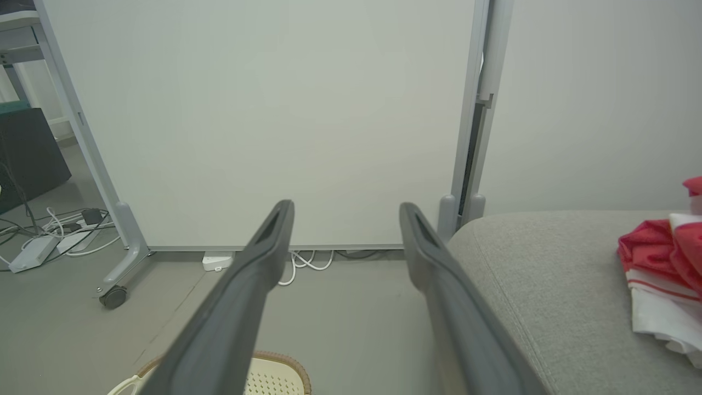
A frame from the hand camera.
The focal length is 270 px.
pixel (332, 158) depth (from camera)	27 in
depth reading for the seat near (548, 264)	12 in
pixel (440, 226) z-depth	30 in
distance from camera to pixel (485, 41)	22 in
